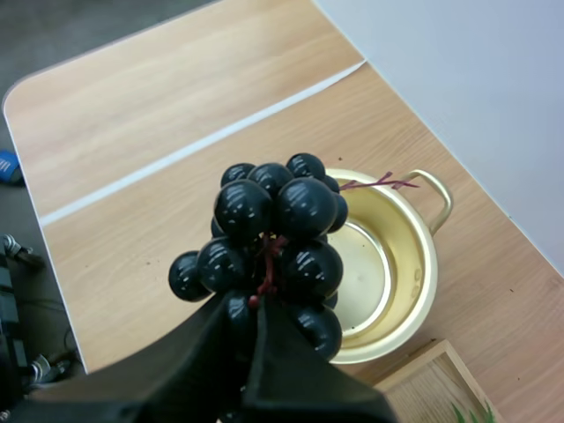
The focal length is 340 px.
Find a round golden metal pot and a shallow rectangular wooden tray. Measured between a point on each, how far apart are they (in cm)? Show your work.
Round golden metal pot: pixel (371, 290), depth ≈ 29.9 cm
Shallow rectangular wooden tray: pixel (421, 388), depth ≈ 30.2 cm
Offset across the image ≈ 10.0 cm
Depth offset = 30.2 - 29.9 = 0.3 cm
Straight-line distance = sqrt(offset across the image^2 + depth offset^2) = sqrt(10.0^2 + 0.3^2) = 10.0 cm
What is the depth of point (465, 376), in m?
0.29
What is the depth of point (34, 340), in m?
0.96
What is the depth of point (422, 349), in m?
0.31
